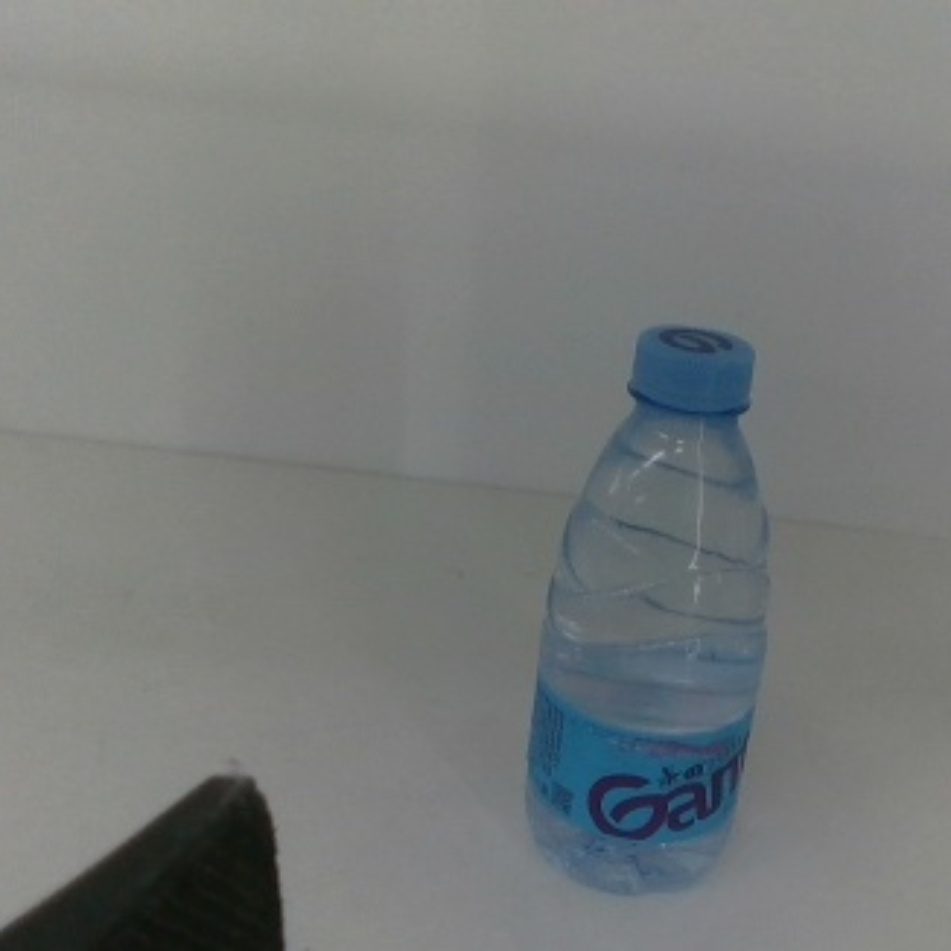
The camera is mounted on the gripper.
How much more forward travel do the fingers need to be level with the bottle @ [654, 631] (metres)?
0.222 m

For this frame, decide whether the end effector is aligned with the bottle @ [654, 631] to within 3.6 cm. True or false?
False

